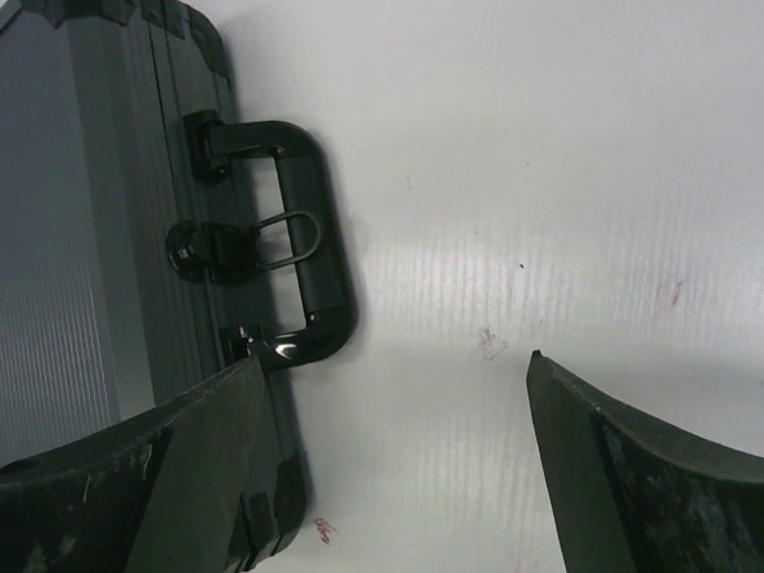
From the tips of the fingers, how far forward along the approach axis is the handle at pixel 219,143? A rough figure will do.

Close to 165 mm.

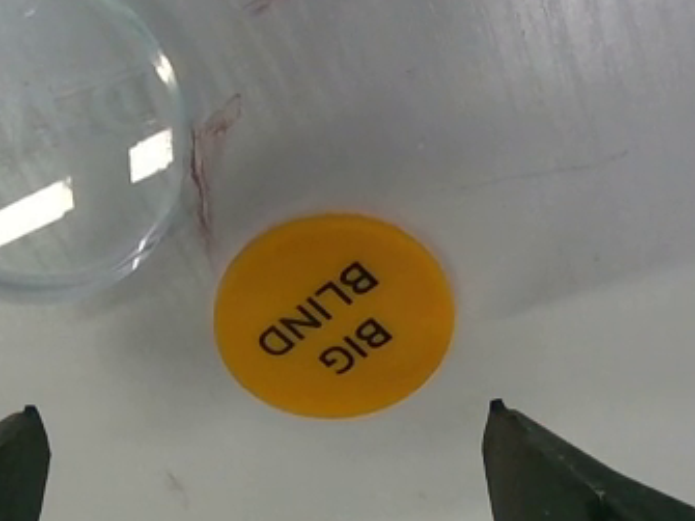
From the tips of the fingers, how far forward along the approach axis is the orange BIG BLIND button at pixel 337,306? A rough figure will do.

Close to 27 mm.

